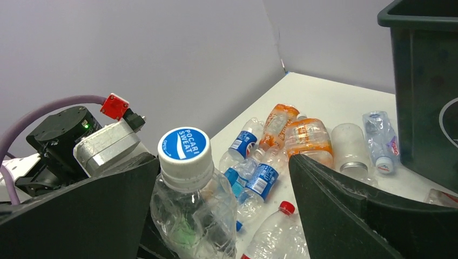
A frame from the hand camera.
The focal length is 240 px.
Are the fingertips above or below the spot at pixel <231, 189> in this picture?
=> Above.
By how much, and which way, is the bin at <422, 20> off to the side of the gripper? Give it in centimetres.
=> 23.4 cm right.
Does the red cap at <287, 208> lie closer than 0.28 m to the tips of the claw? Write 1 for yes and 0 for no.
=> 0
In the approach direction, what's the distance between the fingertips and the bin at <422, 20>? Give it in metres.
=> 0.193 m.
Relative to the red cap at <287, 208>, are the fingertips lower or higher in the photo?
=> Higher.
